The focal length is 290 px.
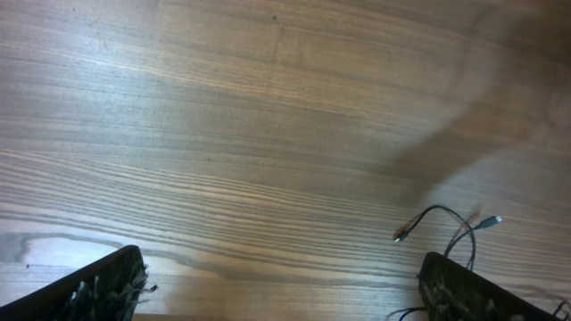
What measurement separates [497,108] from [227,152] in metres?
0.437

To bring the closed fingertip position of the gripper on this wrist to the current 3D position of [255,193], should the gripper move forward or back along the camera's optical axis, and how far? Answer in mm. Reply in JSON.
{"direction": "forward", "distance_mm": 326}

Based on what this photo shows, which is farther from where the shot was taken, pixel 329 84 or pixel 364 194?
pixel 364 194

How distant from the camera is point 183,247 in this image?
415mm

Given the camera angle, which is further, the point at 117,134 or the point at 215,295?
the point at 215,295

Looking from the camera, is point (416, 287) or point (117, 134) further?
point (416, 287)

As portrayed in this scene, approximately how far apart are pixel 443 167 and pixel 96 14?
0.542 metres

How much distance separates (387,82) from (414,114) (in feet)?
0.217

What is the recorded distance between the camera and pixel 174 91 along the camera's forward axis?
389mm

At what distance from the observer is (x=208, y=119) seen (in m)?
0.400

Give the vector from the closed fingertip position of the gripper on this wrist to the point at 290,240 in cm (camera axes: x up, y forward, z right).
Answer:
(-8.6, 34.3, 0.8)

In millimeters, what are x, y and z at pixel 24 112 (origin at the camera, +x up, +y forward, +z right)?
(62, 365, -333)

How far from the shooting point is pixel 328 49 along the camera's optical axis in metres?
0.414

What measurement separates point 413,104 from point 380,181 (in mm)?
128

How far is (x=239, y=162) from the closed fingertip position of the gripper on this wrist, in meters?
0.326

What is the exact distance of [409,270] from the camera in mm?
475

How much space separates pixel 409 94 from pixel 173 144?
0.354m

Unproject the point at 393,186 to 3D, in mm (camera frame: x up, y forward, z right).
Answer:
(-40, 453, 169)

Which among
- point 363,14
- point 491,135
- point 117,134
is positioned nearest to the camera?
point 117,134

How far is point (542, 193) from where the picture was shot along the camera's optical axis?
49.8 centimetres

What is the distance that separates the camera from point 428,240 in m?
0.474

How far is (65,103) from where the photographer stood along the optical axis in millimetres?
371

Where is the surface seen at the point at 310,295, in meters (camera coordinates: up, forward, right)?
(-0.212, 0.454, 0.038)

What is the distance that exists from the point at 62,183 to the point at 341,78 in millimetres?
409

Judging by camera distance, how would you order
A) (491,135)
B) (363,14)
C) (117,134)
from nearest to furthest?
(117,134)
(363,14)
(491,135)

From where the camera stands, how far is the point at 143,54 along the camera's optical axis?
378 millimetres

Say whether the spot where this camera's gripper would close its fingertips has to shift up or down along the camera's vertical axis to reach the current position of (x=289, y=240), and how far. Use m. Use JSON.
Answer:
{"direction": "down", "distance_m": 0.086}
